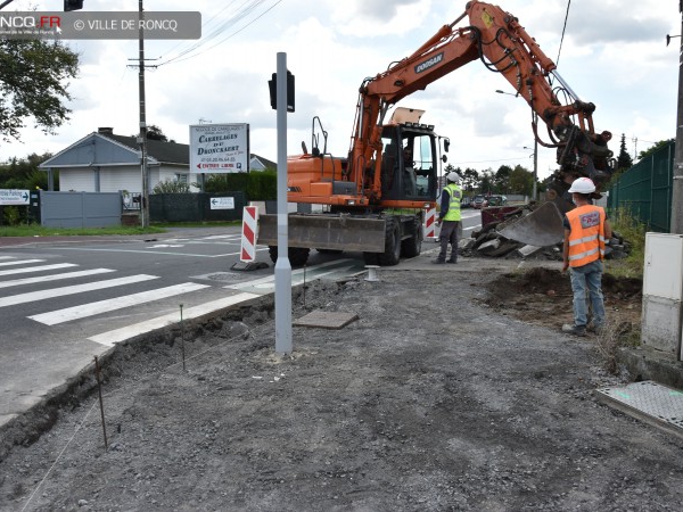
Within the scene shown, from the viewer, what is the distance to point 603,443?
4.00m

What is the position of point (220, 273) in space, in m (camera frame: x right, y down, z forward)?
(-2.33, 0.34, 12.11)

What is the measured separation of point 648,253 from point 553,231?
748 cm

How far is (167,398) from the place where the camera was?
16.2 ft

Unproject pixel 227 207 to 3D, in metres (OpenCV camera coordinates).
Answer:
(-6.46, -2.74, 35.64)

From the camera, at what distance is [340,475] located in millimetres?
3631

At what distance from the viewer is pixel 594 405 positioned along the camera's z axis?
4628 mm

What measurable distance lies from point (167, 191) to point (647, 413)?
36.7 meters

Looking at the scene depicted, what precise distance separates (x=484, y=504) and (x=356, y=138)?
1115cm

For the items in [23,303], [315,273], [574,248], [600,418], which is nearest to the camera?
[600,418]

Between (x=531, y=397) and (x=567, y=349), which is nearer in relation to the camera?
(x=531, y=397)

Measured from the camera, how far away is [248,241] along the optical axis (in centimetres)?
1258

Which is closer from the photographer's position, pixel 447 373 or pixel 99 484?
pixel 99 484

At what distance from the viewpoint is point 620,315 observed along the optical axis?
7.89m

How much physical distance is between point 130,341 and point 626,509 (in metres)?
5.03

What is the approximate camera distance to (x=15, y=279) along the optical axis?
11.1m

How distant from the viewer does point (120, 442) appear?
4153 millimetres

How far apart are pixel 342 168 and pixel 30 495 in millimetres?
11086

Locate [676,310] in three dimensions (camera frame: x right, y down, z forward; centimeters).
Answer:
(256, 41, 481)

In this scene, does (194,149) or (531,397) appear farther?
(194,149)

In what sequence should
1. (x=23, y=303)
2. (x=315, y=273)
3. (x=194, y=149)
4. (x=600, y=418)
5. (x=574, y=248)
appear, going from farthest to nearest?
1. (x=194, y=149)
2. (x=315, y=273)
3. (x=23, y=303)
4. (x=574, y=248)
5. (x=600, y=418)

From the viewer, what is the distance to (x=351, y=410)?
457 centimetres

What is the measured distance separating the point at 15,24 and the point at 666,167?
2686cm
